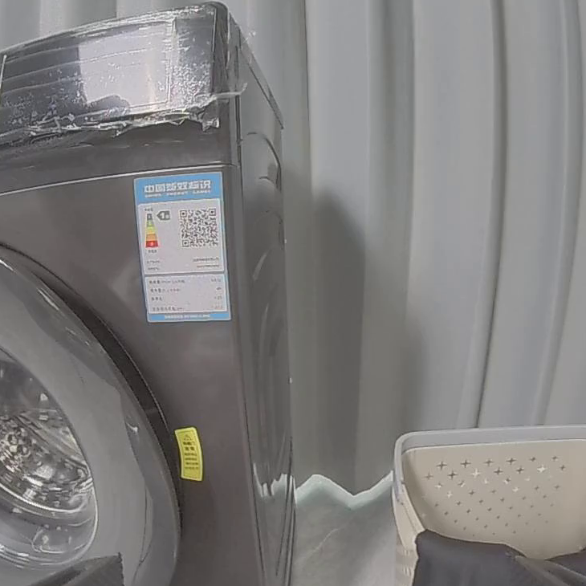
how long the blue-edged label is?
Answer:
about 10.8 cm
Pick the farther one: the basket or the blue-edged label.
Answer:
the basket
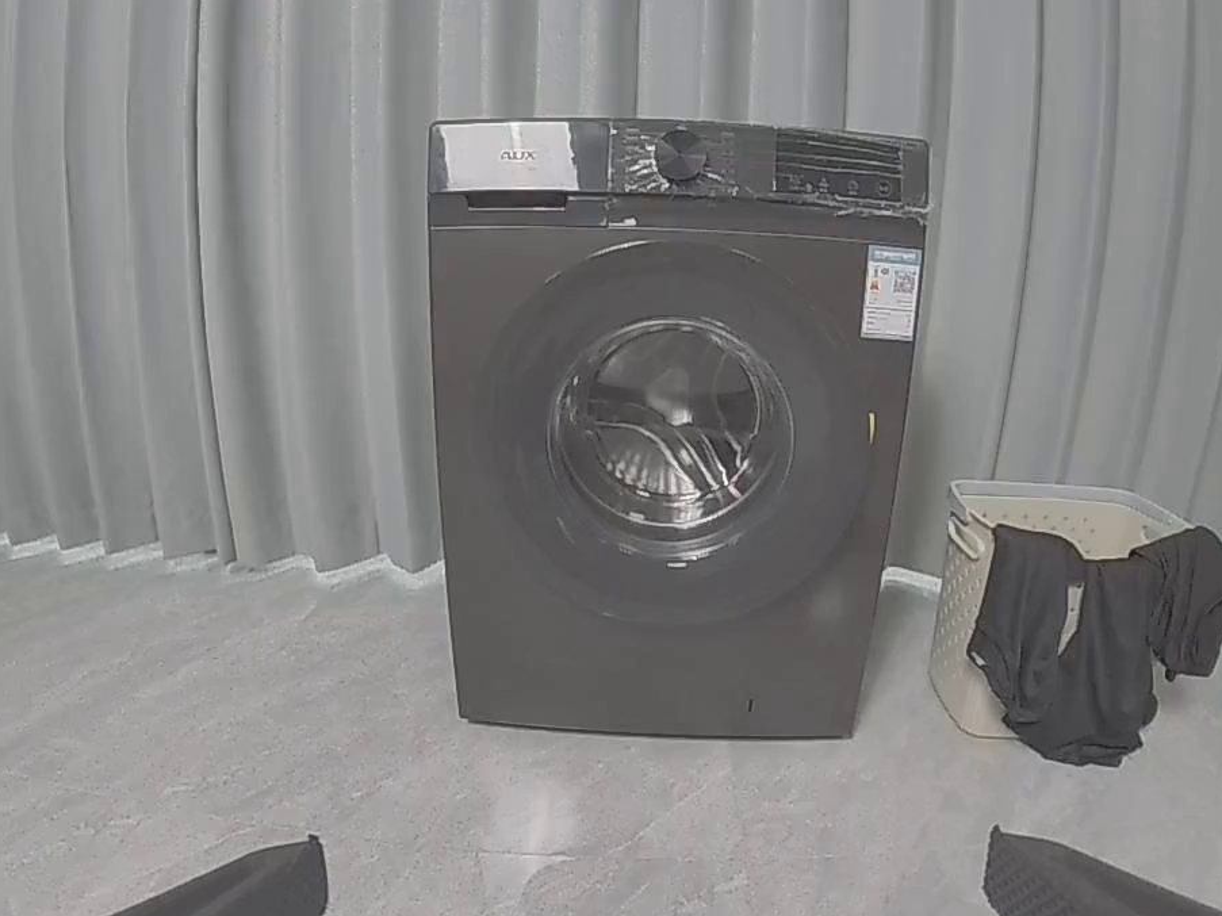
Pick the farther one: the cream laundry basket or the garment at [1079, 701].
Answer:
the cream laundry basket
